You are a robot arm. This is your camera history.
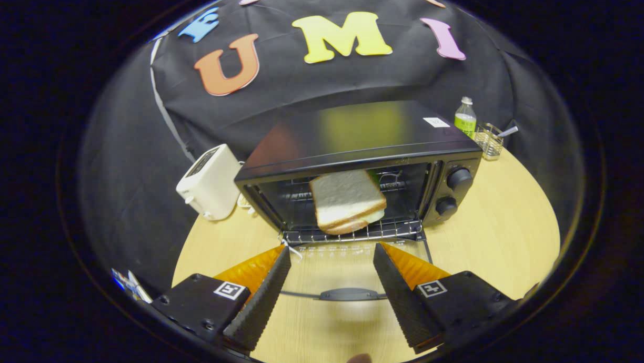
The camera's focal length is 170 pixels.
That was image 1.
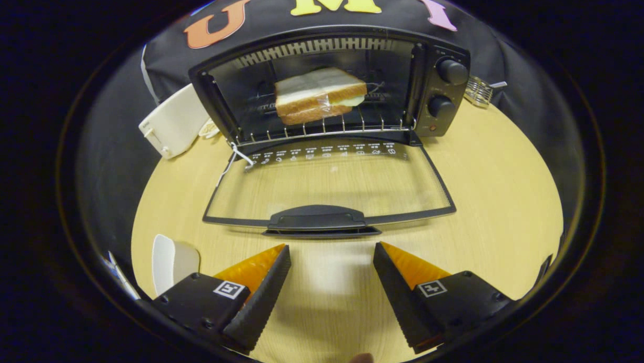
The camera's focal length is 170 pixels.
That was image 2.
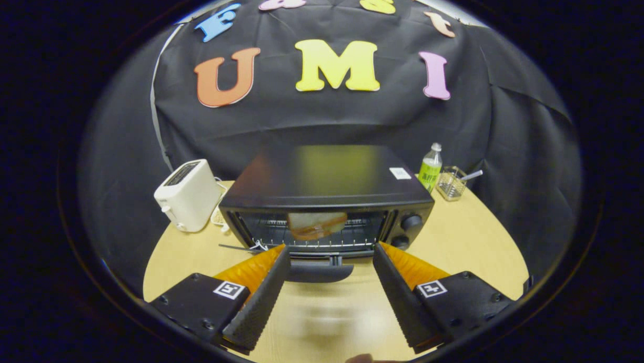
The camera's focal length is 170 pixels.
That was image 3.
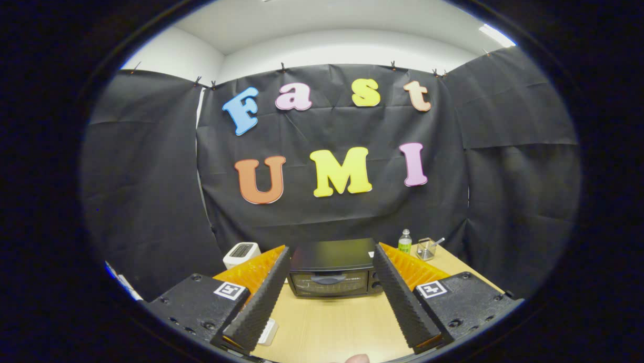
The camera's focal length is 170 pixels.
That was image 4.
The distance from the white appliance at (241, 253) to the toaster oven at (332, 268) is 41.6 cm.
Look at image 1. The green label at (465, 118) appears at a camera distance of 28.0 cm.
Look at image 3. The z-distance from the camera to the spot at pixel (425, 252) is 30.7 cm.
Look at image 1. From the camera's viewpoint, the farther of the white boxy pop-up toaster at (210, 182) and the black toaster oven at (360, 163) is the white boxy pop-up toaster.
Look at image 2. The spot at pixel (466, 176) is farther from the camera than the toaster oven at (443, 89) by 4.9 cm.
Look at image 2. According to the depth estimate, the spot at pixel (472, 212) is 15.2 cm from the camera.
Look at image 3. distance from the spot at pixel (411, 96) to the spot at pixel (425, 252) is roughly 70.0 cm
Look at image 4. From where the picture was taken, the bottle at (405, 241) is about 65.2 cm away.
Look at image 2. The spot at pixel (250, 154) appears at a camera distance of 24.6 cm.
